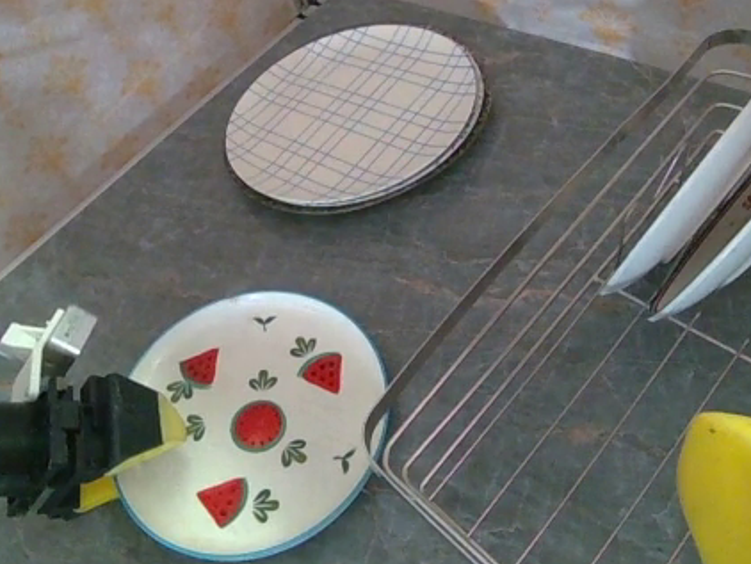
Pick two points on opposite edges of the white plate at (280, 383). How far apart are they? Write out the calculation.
Actual span ~ 20.1 cm
Edge pixels: (234, 559), (270, 293)
Span in the image = sqrt((270 - 234)**2 + (559 - 293)**2) = 268 px
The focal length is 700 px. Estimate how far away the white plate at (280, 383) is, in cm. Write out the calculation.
Distance from the camera = focal length * actual span / span in the image = 700 * 20.1 / 268 = 52.5 cm
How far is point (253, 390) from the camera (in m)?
0.528
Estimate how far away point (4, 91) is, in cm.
73.3
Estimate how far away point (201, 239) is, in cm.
67.1
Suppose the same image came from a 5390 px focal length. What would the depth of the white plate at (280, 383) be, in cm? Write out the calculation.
Distance from the camera = focal length * actual span / span in the image = 5390 * 20.1 / 268 = 404.3 cm
